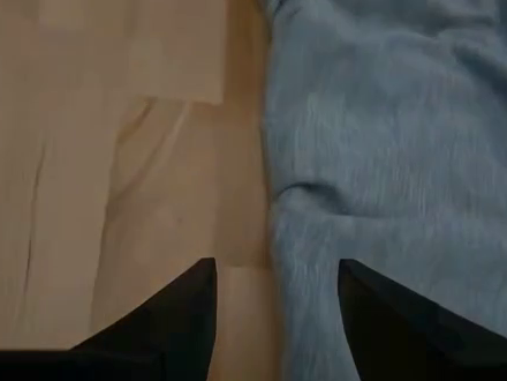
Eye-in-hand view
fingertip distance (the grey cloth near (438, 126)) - 14.8 cm
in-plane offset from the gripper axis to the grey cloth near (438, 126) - right 9.5 cm, then up 2.7 cm
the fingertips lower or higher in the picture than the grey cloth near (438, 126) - lower
